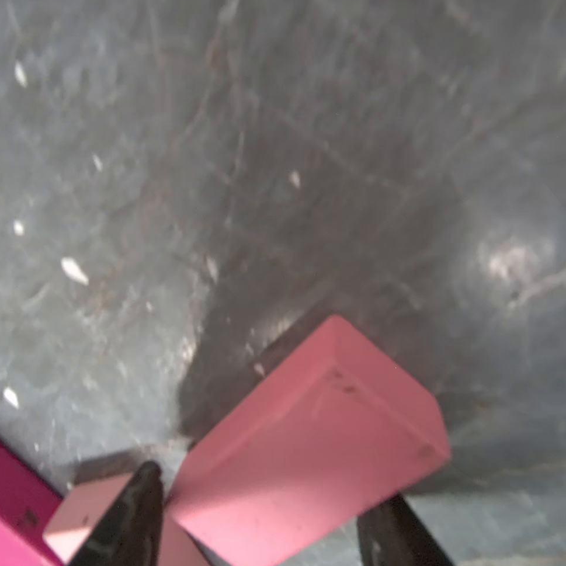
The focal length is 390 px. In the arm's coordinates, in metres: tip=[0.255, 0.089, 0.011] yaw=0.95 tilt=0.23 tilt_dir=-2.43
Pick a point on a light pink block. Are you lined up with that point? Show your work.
Light pink block: at (308, 447)
Spot straight below the gripper: (267, 481)
Error right in the picture: about 0.010 m
Error up in the picture: about 0.023 m
Picture right, in the arm's axes = (cos(yaw), sin(yaw)) = (cos(0.95), sin(0.95)) = (0.582, 0.813)
Picture up, in the arm's axes = (-sin(yaw), cos(yaw)) = (-0.813, 0.582)
Move = error right * picture right + error up * picture up = 0.010 * (0.582, 0.813) + 0.023 * (-0.813, 0.582) = (-0.013, 0.022) m
New position = tip + move = (0.255, 0.089) + (-0.013, 0.022) = (0.242, 0.111) m
Length of the move = sqrt((-0.013)^2 + 0.022^2) = 0.026 m
Lined up (within 0.02 m)? 0.026 >= 0.02, so no
